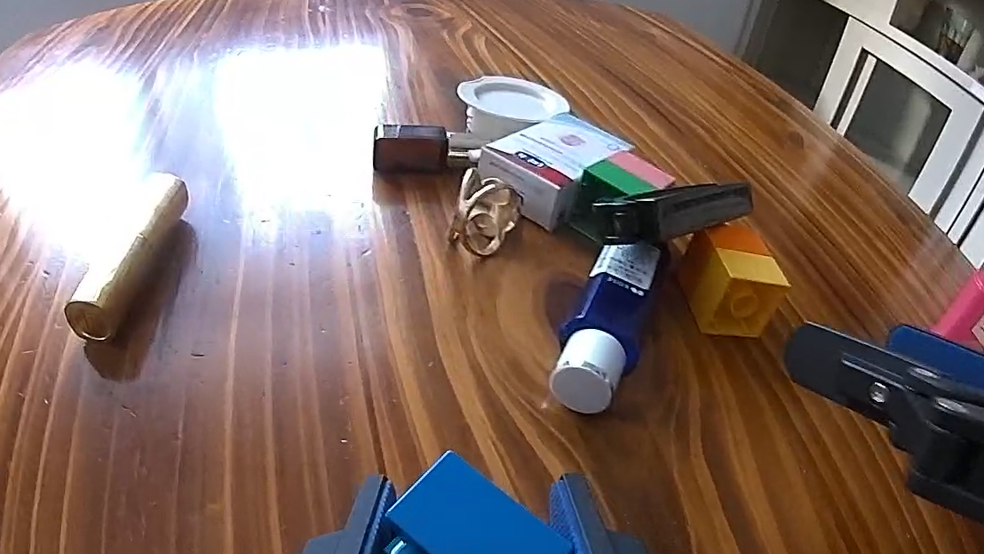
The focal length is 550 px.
Query: Subtracting the camera distance of the blue brick located at (464,535) from that of the gold tube, is the result negative or positive?
Result: positive
Query: Which side of the blue brick located at (464,535), right or left, should a spoon go if it must sit between the blue brick located at (464,535) and the yellow-orange brick located at (731,279) in the picture?
Result: right
Query: Suppose the gold tube stays put and the blue brick located at (464,535) gets nudged toward it. Seen from the camera, does the blue brick located at (464,535) slide right or left?
Result: left
Query: If the camera were centred on the white round lid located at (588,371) and should pan to centre the gold tube, which pan direction would be an error, right or left?
Result: right
Query: Does `assert z(the blue brick located at (464,535)) >= z(the gold tube)` pass, with z the distance along the camera's optical axis?
Result: no
Query: If fog creeps into the image from the top edge, which of the yellow-orange brick located at (731,279) or the white round lid is swallowed first?
Result: the yellow-orange brick
